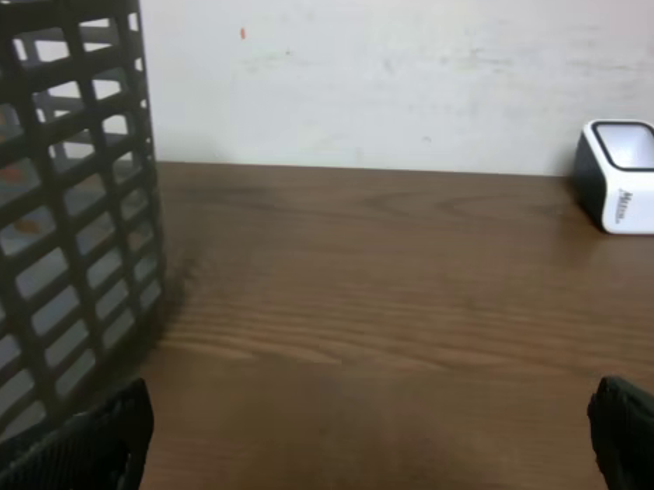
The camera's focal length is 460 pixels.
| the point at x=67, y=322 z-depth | 245 mm. |
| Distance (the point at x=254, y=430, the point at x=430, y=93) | 434 mm. |
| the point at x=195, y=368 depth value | 329 mm. |
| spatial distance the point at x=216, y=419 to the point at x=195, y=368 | 49 mm. |
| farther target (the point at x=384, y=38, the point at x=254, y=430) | The point at x=384, y=38. |
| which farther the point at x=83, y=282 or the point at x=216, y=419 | The point at x=216, y=419. |
